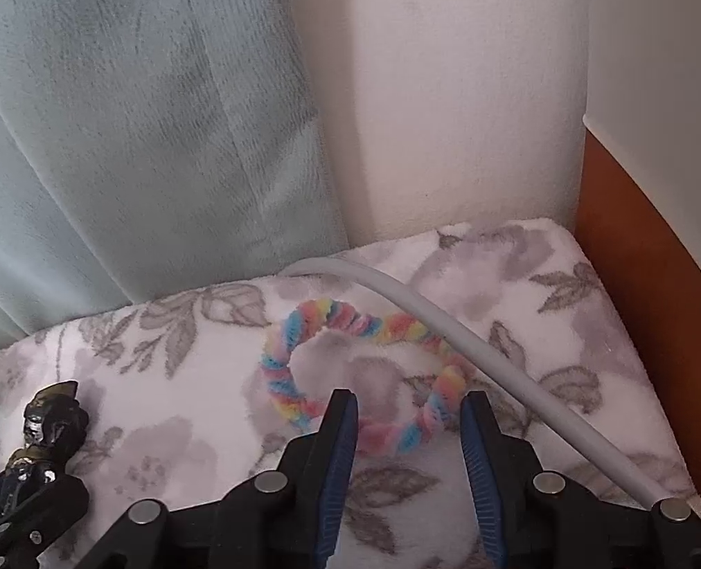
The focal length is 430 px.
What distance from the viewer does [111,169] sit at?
155 mm

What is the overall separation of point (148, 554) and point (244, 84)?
14.7 centimetres

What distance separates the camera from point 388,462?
0.129m

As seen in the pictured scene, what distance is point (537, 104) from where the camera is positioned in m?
0.166

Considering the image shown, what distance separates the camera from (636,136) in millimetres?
111

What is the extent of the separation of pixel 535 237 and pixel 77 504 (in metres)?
0.235

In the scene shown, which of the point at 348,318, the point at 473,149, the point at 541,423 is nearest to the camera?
the point at 541,423

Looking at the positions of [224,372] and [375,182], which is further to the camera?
[375,182]

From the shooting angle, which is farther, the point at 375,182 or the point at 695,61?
the point at 375,182

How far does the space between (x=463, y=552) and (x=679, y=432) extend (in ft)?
0.270

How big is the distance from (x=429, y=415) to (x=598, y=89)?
0.134 meters

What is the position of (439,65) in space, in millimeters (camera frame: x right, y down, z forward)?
(35, -92, 160)

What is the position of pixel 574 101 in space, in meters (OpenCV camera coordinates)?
(0.099, -0.085, 0.162)

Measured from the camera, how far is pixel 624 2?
9.0cm

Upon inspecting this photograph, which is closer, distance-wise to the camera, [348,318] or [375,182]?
[348,318]

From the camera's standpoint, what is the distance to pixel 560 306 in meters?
0.150

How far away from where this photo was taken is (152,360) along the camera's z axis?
188 millimetres

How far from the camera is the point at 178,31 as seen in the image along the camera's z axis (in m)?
0.120

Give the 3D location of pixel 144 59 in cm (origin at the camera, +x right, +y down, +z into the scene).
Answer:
(-7.5, -7.8, 12.4)

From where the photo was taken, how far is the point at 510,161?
188mm

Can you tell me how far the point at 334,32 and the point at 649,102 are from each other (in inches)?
4.73

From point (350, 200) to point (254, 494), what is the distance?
156 mm

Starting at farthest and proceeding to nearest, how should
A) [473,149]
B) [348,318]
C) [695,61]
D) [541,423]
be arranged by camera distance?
[473,149] > [348,318] > [541,423] > [695,61]
